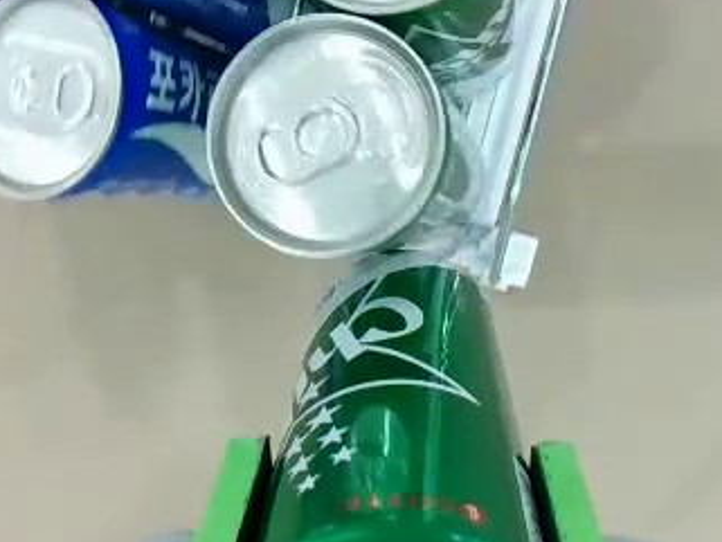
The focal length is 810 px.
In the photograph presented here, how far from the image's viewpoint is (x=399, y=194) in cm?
17.2

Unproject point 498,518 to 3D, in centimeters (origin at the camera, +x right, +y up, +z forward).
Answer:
(1.9, -3.6, 11.2)

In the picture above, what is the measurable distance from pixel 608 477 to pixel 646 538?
0.032m

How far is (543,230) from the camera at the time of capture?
0.302 meters

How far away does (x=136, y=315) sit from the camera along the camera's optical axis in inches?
13.55

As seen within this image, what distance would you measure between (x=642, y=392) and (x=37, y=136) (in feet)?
0.766

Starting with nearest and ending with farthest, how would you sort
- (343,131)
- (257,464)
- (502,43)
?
(257,464) < (343,131) < (502,43)

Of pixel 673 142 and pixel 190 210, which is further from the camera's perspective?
pixel 190 210

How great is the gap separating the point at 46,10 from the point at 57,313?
199 mm

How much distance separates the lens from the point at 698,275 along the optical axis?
0.952 feet

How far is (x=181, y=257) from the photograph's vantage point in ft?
1.105

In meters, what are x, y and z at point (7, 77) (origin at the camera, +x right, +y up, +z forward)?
(-0.089, 0.048, 0.188)

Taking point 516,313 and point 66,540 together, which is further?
point 66,540

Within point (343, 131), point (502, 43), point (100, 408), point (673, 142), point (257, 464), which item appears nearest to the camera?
point (257, 464)

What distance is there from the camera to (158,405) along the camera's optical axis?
1.134 ft

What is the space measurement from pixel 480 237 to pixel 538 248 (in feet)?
0.083

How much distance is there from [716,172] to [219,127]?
0.651ft

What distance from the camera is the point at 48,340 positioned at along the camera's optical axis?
35.6 centimetres

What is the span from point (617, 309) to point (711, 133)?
0.076 m

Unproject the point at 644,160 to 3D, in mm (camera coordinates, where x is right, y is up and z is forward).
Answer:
(106, 41, 291)

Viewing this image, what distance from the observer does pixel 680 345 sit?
11.59 inches

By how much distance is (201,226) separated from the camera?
13.12 inches
